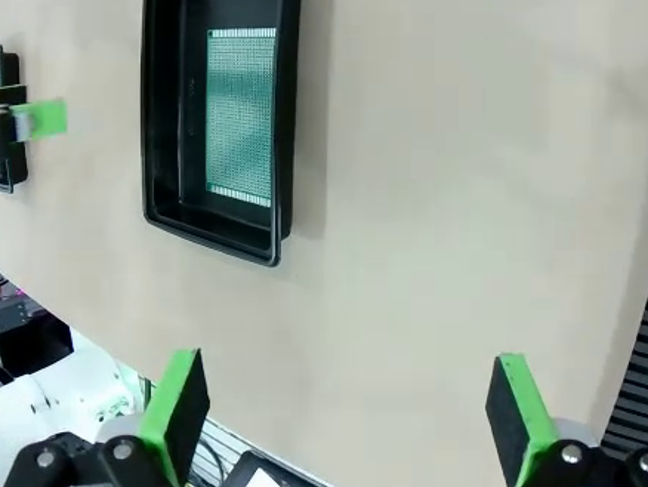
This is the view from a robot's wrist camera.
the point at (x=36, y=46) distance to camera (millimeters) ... 530
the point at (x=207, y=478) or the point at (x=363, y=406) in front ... point at (x=363, y=406)
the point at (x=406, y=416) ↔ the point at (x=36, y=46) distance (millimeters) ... 558
